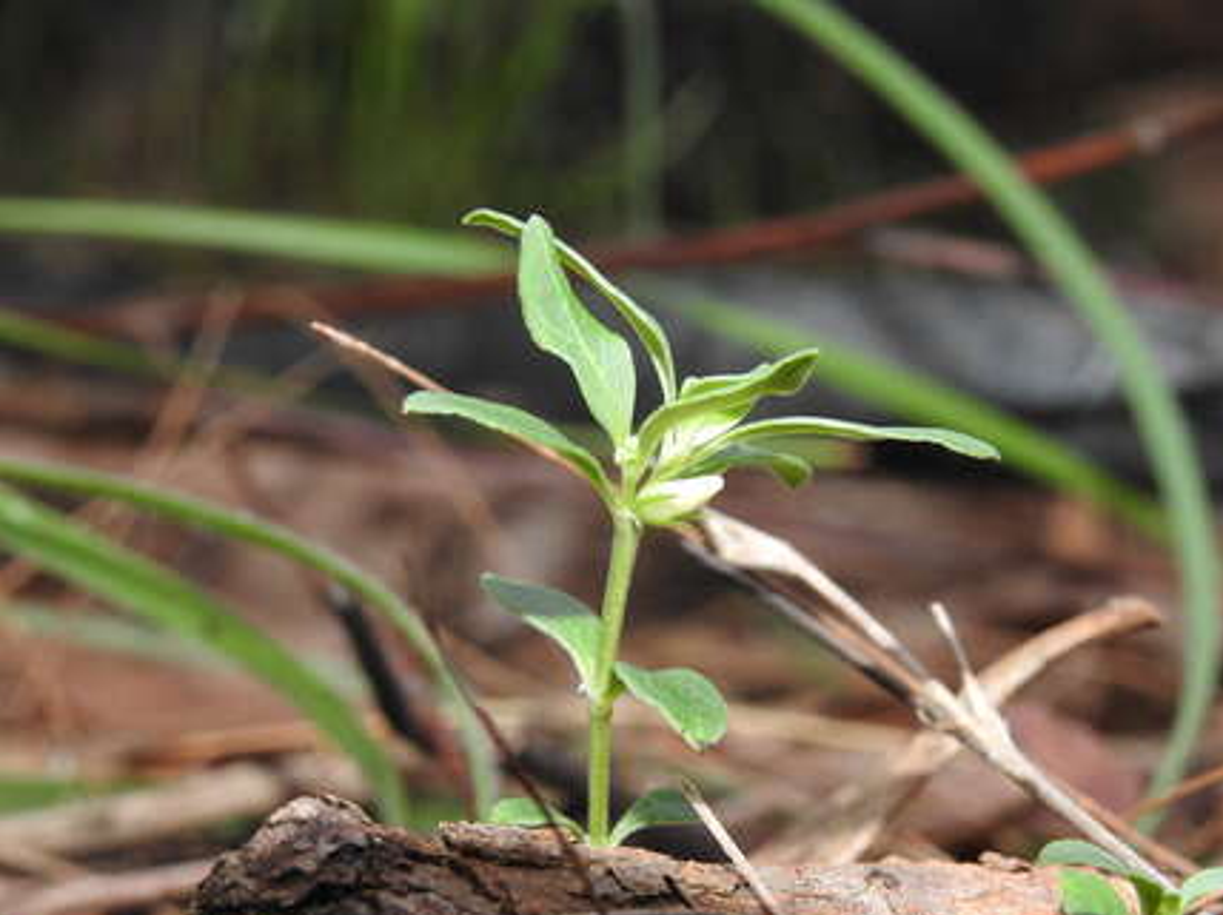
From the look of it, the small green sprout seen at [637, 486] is 284 millimetres from the camera.
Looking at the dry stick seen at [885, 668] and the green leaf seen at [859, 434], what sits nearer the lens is the green leaf.
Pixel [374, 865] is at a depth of 260 millimetres.
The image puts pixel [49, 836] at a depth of 452 millimetres.
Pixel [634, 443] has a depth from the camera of 280 millimetres.
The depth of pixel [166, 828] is 463 millimetres.
